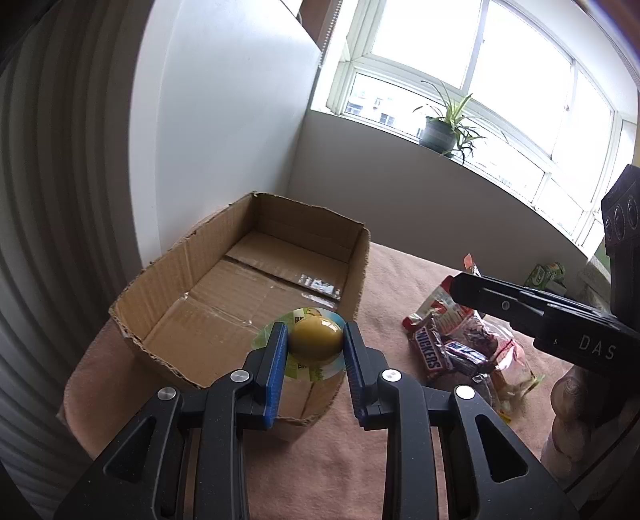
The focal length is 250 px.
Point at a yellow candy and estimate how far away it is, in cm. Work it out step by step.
Location: (316, 336)
Opposite edges: (314, 367), (316, 316)
Span in the image = sqrt((316 - 314)**2 + (367 - 316)**2) = 51 px
Actual span ~ 2.4 cm
Depth = focal length * actual span / span in the image = 250 * 2.4 / 51 = 11.8 cm
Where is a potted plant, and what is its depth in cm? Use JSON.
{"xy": [445, 134], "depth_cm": 66.4}
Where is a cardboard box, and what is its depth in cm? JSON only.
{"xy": [270, 255], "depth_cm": 31.8}
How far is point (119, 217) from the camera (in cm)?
17.6
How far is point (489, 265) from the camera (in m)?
0.821
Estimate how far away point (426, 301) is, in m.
0.291
